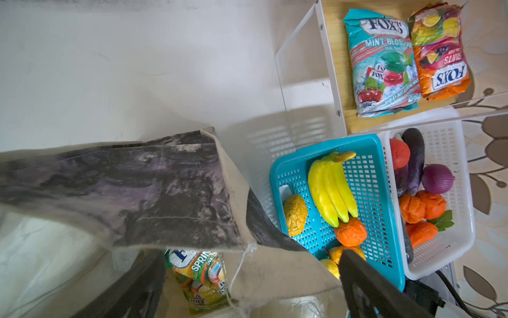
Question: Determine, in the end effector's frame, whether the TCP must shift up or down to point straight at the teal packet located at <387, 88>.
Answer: Move the gripper up.

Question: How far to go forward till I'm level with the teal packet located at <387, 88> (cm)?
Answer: 21.8 cm in the pointing direction.

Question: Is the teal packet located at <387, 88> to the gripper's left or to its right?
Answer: That's right.

